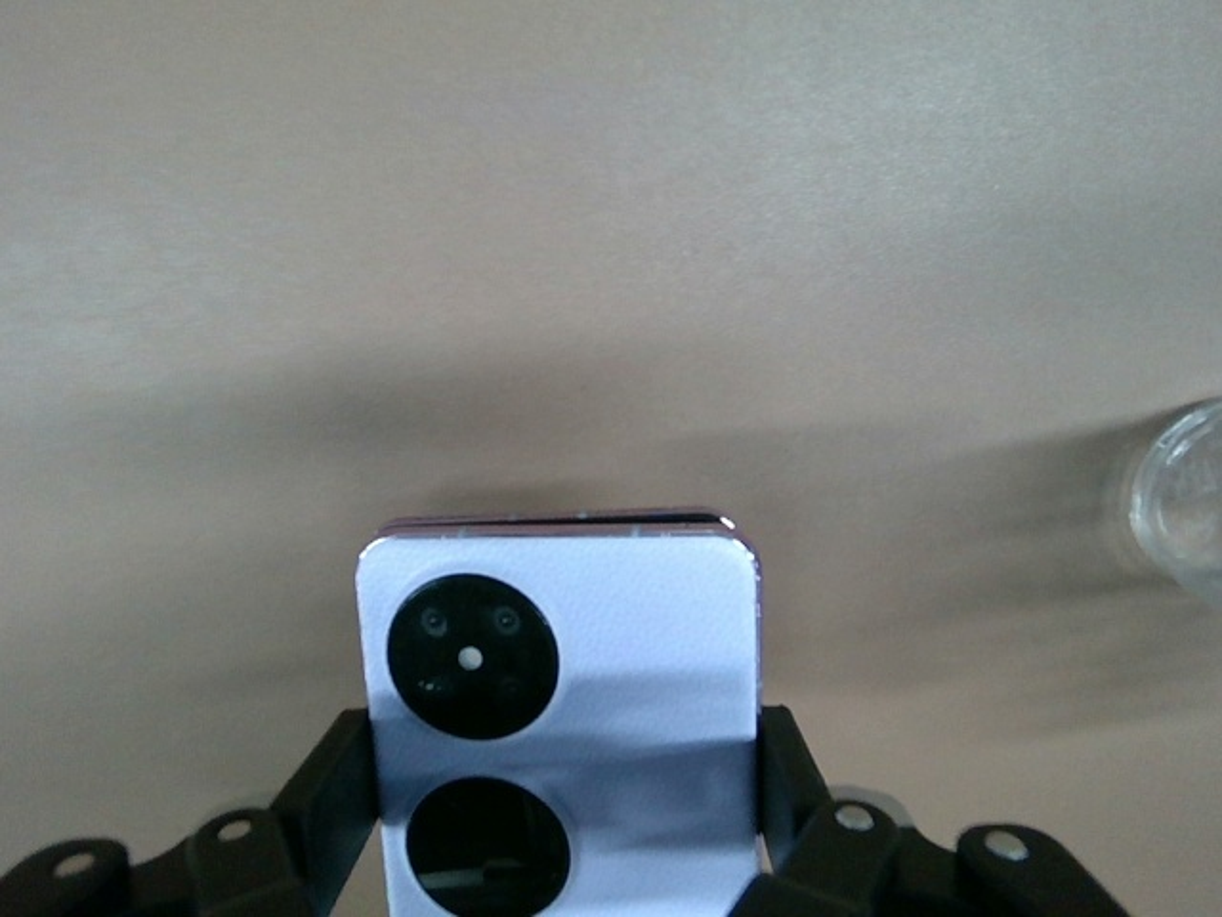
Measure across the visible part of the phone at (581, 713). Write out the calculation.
Physical size ≈ 6.8 cm
Edges: (371, 713), (758, 713)
Apparent size = 758 - 371 = 387 px
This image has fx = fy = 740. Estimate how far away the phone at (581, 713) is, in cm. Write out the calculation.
Depth = focal length × physical size / apparent size = 740 × 6.8 / 387 = 13.0 cm
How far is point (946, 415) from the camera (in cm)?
21.9
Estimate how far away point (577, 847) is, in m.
0.131
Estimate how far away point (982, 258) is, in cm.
20.8
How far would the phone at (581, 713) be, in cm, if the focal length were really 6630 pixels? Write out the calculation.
Depth = focal length × physical size / apparent size = 6630 × 6.8 / 387 = 116.5 cm
